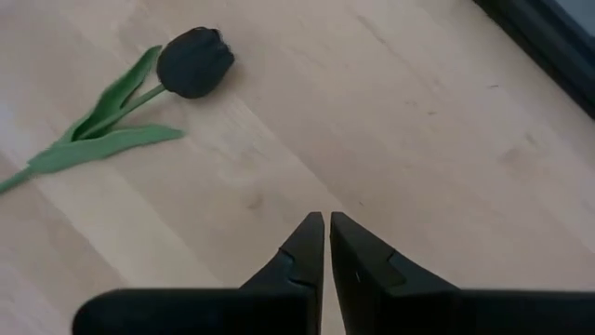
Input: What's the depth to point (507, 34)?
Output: around 19.5 centimetres
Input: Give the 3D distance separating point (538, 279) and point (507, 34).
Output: around 16.0 centimetres
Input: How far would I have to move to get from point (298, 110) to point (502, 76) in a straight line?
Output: around 13.5 centimetres
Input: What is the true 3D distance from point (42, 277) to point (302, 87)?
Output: around 21.4 centimetres
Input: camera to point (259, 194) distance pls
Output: around 19.7 centimetres
